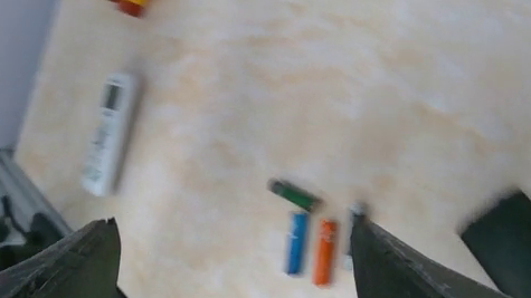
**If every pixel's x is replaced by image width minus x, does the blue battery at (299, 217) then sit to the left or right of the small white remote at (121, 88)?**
left

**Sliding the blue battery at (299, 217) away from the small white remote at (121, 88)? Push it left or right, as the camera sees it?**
right

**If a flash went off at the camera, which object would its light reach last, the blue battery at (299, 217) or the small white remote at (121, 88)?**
the small white remote

